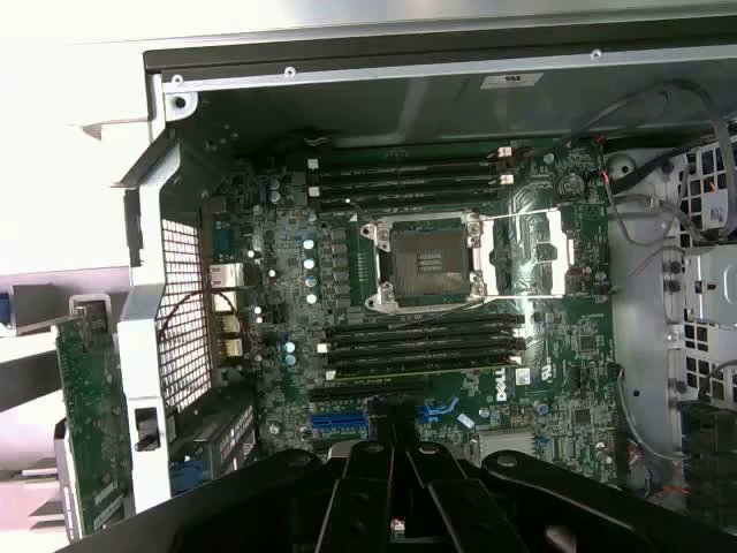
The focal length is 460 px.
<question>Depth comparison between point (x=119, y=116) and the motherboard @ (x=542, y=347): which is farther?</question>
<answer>The motherboard @ (x=542, y=347).</answer>
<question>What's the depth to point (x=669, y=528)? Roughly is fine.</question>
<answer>Roughly 8 centimetres.</answer>
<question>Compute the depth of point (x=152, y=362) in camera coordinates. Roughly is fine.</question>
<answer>Roughly 20 centimetres.</answer>
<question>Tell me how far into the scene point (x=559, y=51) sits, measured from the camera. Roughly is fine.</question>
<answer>Roughly 21 centimetres.</answer>
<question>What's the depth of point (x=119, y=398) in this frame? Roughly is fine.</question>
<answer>Roughly 34 centimetres.</answer>
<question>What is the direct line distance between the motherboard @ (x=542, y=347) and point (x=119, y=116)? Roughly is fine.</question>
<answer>Roughly 32 centimetres.</answer>
